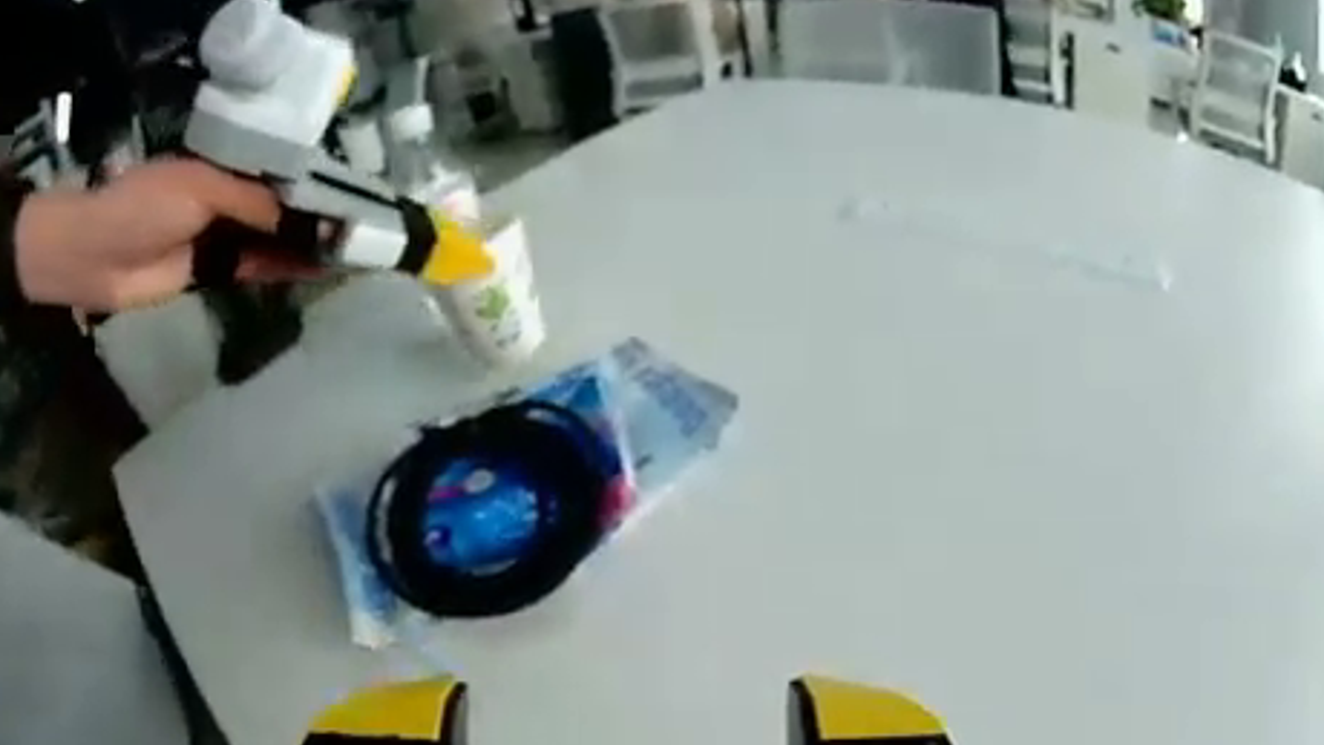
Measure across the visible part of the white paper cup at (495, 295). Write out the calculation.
Real span ≈ 5.8 cm
Edge pixels: (442, 307), (535, 287)
Span in pixels = √((535 - 442)² + (307 - 287)²) = 95 px
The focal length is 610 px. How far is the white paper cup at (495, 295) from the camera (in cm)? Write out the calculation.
Distance = focal length · real span / span in pixels = 610 · 5.8 / 95 = 37.2 cm
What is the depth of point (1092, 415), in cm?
25.7
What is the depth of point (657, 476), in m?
0.295
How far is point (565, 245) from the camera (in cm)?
54.8
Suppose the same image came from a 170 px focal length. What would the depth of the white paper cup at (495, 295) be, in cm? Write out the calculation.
Distance = focal length · real span / span in pixels = 170 · 5.8 / 95 = 10.4 cm
